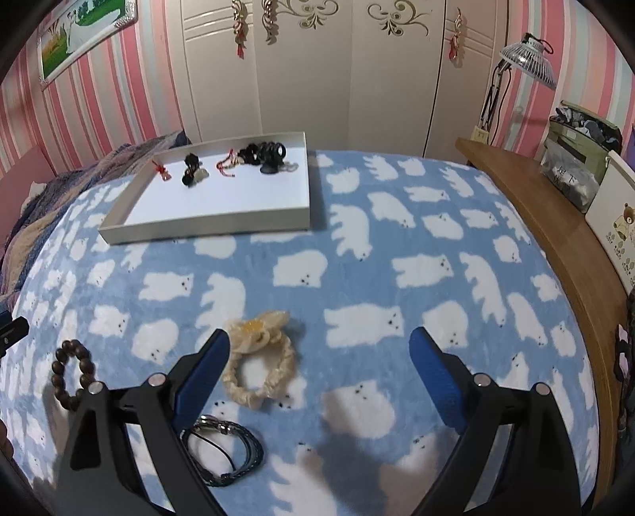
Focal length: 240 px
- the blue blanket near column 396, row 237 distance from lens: 29 centimeters.
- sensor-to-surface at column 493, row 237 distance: 29 centimeters.
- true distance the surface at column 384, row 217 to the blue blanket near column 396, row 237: 4 centimeters.
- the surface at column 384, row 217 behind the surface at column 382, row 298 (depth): 7 centimeters.
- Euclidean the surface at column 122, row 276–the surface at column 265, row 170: 28 centimeters.
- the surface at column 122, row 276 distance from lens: 25 centimeters.
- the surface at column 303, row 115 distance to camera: 96 centimeters.
